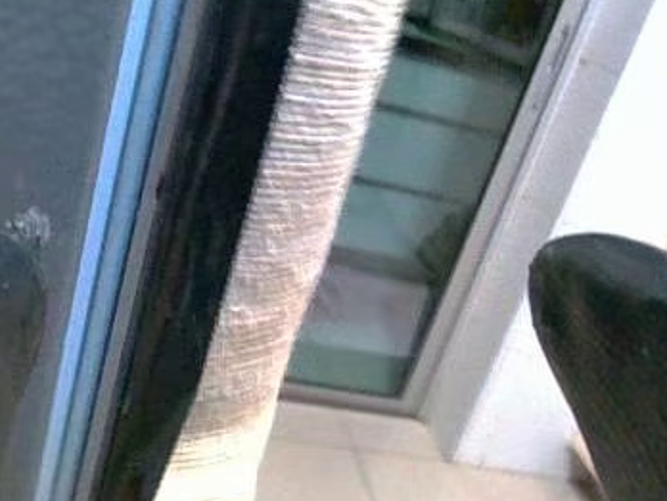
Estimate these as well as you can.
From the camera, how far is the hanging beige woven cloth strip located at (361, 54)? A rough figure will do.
110 millimetres
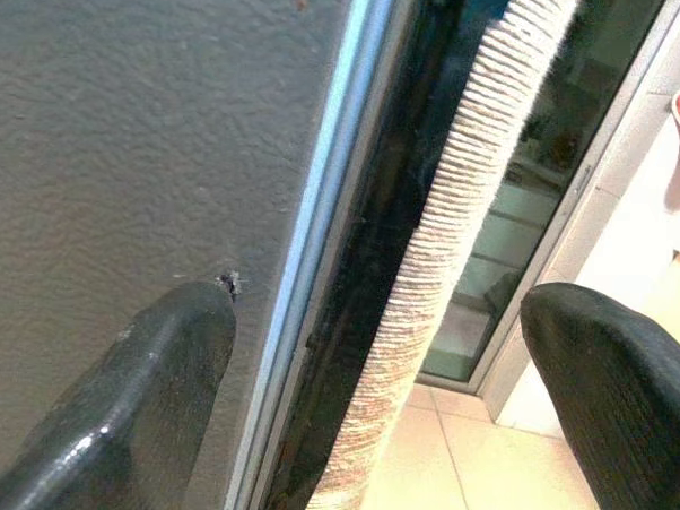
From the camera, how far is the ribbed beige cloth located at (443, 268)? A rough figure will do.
97 millimetres
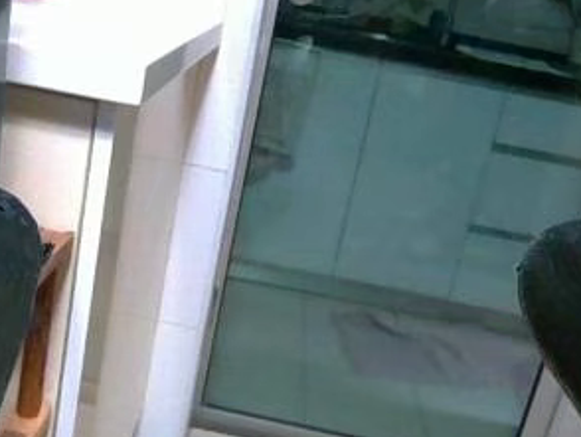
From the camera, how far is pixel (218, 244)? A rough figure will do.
1138 millimetres
